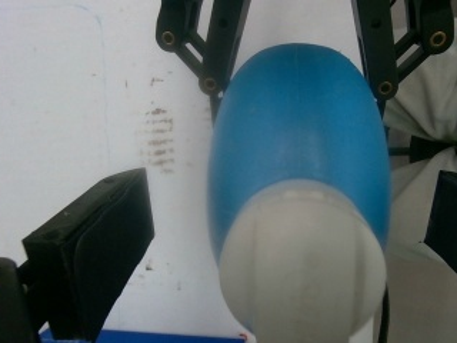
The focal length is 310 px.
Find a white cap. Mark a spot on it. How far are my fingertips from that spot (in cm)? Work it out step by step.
Where the fingertips would meet: at (287, 189), depth ≈ 11.2 cm
White cap: at (303, 273), depth ≈ 5.2 cm
Ahead = object depth − fingertip depth = 5.2 − 11.2 = -6.0 cm
Right of the fingertips ≈ -0.3 cm
Down from the fingertips ≈ 1.1 cm
Distance = √(ahead² + right² + down²) = √((-6.0)² + (-0.3)² + 1.1²) = 6.1 cm
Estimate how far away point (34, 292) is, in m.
0.07
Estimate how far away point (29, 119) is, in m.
0.35
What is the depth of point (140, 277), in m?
0.36
